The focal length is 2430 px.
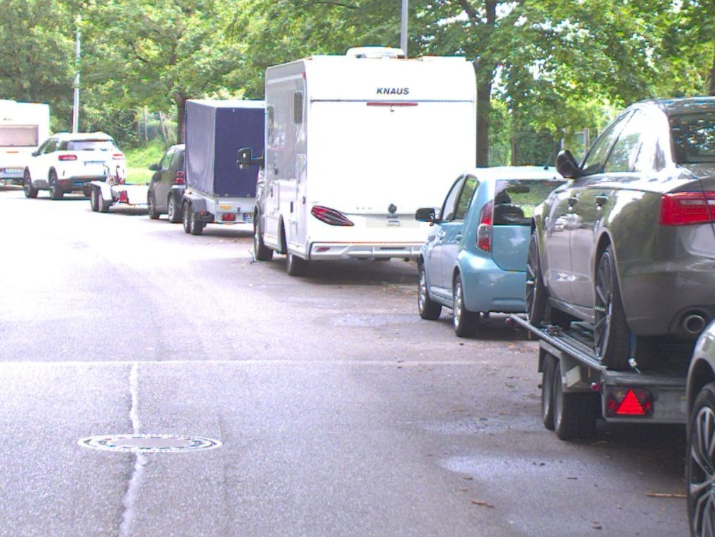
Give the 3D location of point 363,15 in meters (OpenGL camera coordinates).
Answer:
(0.10, 4.52, -43.59)

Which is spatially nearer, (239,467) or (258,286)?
(239,467)

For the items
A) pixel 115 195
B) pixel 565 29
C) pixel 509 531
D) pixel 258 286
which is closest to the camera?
pixel 509 531

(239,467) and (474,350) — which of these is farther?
(474,350)

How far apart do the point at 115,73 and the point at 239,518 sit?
55.8m

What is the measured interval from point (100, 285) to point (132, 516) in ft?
61.7

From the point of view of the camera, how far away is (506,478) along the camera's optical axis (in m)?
12.1

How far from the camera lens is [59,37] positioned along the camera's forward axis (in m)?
76.9

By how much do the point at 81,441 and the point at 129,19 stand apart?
5385 cm

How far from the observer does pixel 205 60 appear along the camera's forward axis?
193 ft

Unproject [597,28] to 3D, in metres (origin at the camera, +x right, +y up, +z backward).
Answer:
(3.93, 3.89, -39.69)

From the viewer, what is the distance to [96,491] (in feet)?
37.0

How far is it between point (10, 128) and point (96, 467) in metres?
57.0

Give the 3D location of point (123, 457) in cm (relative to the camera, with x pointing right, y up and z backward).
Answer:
(-121, -97, -1260)

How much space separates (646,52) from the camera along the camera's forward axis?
41824 millimetres

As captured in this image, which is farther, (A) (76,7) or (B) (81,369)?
(A) (76,7)

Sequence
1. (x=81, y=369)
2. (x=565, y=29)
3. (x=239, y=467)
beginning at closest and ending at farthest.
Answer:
(x=239, y=467) < (x=81, y=369) < (x=565, y=29)

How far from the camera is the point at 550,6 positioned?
131 feet

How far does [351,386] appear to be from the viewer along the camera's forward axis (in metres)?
16.8

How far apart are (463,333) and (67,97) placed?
5832cm

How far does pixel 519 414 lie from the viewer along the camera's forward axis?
15.0m

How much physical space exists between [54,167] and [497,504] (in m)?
52.8

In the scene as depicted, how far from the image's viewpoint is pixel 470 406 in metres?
15.5
